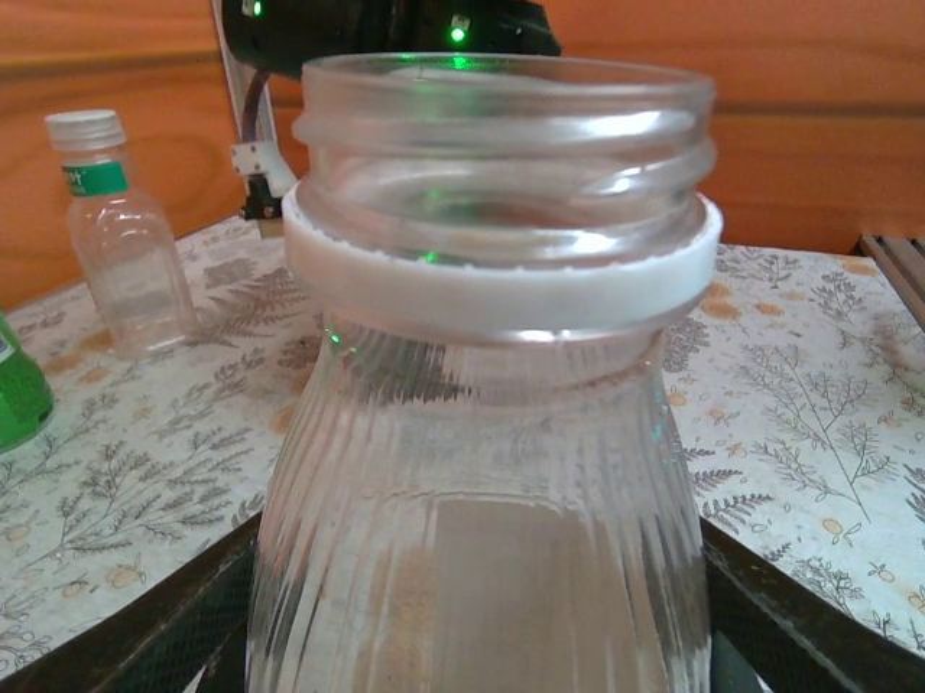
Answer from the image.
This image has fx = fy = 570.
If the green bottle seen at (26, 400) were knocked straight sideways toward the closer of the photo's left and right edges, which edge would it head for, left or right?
left

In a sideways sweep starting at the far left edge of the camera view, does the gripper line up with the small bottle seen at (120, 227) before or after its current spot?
before

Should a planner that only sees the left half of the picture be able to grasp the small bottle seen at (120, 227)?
yes

